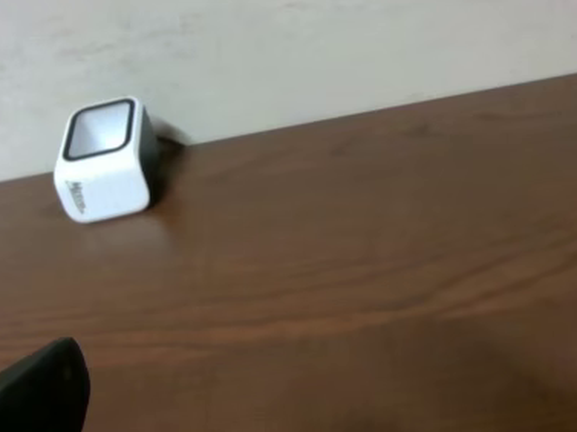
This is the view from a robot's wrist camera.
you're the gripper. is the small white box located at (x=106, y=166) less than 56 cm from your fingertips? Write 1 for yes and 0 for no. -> 1
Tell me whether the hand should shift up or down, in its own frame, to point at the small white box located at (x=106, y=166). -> down
